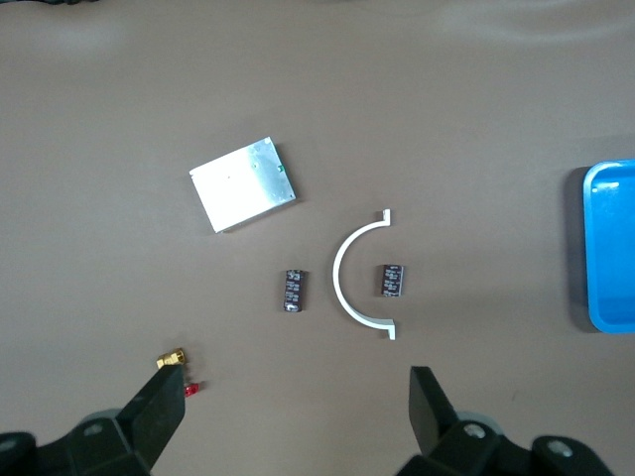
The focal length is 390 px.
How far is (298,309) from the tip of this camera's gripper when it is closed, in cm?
42.1

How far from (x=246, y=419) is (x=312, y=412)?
106mm

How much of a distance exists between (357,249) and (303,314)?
13.5 centimetres

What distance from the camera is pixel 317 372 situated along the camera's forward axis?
0.614 m

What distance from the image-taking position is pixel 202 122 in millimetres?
601

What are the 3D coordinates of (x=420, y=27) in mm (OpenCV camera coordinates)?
(156, -337, 599)

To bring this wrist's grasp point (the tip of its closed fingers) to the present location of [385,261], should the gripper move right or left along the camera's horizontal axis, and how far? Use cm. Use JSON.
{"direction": "right", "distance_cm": 11.3}

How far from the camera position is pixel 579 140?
0.605 metres

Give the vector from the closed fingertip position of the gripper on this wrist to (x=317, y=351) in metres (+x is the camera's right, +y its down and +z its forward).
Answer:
(0.004, 0.112, 0.449)

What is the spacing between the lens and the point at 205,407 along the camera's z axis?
0.615m

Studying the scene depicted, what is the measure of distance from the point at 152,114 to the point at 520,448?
0.642 meters

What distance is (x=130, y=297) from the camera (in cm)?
60.8

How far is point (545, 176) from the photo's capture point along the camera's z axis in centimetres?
60.7

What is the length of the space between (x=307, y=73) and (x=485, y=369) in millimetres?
549

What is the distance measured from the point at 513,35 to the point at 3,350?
95.1cm

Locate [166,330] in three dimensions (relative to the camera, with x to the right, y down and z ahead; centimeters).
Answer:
(-24.6, 14.1, 61.1)

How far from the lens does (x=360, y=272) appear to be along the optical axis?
2.000 feet

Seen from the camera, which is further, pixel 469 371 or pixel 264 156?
pixel 469 371

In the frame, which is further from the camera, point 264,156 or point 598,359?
point 598,359

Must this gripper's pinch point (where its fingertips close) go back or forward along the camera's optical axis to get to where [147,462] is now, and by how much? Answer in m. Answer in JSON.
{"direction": "back", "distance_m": 0.046}

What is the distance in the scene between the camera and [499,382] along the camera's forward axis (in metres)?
0.616

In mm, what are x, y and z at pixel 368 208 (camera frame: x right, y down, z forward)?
(75, -53, 607)

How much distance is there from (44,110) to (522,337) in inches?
33.07

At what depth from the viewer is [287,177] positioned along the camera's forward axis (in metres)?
0.605
